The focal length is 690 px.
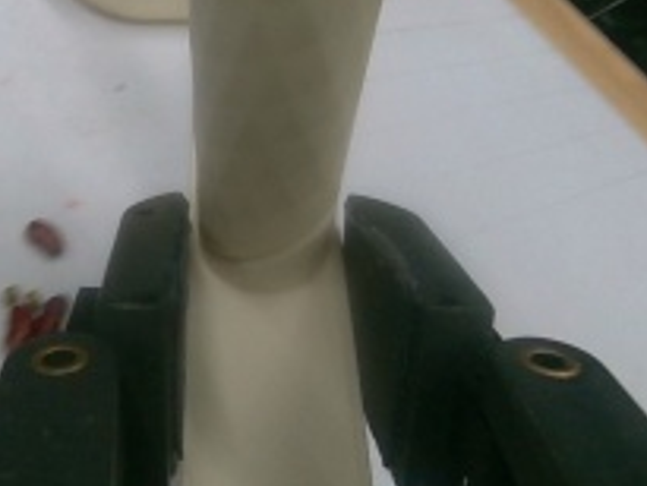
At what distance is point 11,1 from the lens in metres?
0.265

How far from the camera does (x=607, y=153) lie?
1.245 feet

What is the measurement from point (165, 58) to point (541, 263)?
0.180 meters

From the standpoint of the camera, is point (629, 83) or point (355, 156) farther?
point (629, 83)

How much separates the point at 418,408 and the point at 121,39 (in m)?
0.243

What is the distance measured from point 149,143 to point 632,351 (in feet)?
0.685

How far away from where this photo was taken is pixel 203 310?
0.097 metres

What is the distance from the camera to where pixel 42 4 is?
27.2 centimetres

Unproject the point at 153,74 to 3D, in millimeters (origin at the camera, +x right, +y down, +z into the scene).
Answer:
(-70, -70, 275)

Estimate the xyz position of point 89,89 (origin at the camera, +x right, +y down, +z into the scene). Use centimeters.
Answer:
(-9.1, -6.0, 25.5)

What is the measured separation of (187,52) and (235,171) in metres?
0.222

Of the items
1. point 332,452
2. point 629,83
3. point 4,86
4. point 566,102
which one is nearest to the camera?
point 332,452

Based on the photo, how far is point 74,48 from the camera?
26.4 centimetres

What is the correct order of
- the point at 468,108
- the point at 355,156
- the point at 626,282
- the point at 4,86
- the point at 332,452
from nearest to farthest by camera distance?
the point at 332,452, the point at 4,86, the point at 355,156, the point at 626,282, the point at 468,108

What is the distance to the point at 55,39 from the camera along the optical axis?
263 millimetres

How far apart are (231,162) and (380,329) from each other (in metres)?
0.028

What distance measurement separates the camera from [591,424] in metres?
0.066

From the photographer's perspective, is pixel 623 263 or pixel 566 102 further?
pixel 566 102

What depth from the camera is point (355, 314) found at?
9.9 cm

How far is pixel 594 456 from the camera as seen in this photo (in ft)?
0.205

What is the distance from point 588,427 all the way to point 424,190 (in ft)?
0.787

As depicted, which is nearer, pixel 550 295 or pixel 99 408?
pixel 99 408

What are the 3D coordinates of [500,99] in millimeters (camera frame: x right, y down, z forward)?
(88, -74, 369)
